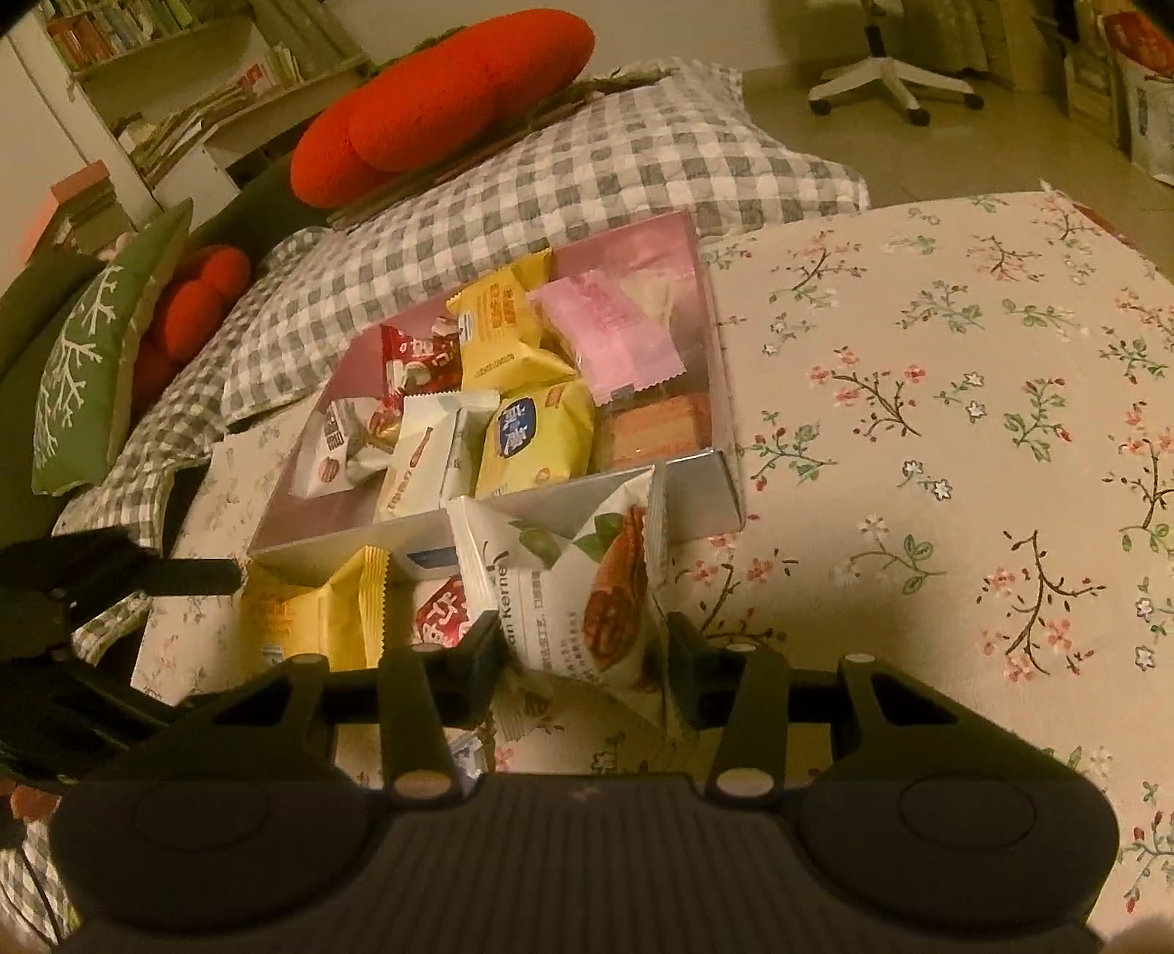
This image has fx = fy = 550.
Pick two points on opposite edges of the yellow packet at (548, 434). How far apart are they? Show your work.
True size ~ 5.1 cm
Edges: (484, 447), (593, 425)
Size in the image = sqrt((593 - 484)**2 + (447 - 425)**2) = 111 px
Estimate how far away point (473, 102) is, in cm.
38.4
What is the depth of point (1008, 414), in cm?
17.5
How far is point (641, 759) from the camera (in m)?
0.163
